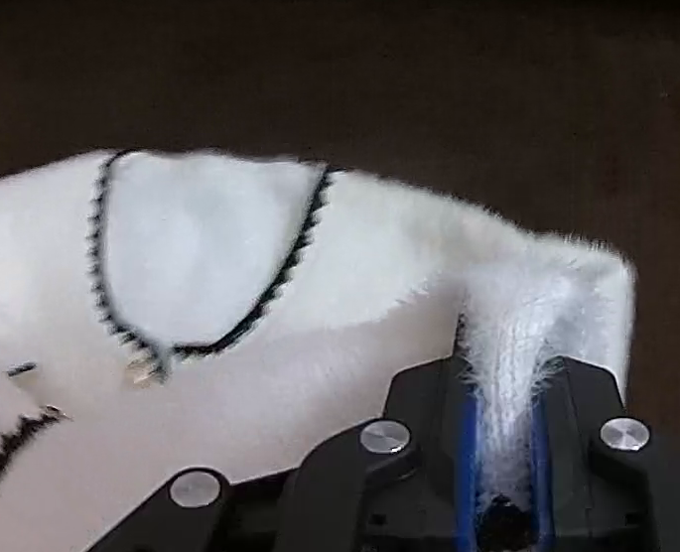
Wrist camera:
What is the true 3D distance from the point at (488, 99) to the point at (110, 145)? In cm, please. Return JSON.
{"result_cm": 24.7}

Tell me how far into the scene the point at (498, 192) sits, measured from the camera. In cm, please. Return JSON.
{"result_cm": 31.4}

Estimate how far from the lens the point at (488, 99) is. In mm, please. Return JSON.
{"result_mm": 336}

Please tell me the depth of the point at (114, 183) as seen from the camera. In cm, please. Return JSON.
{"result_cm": 35.9}

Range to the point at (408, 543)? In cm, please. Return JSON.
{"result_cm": 7.5}

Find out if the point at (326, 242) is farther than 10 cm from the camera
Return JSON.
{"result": true}

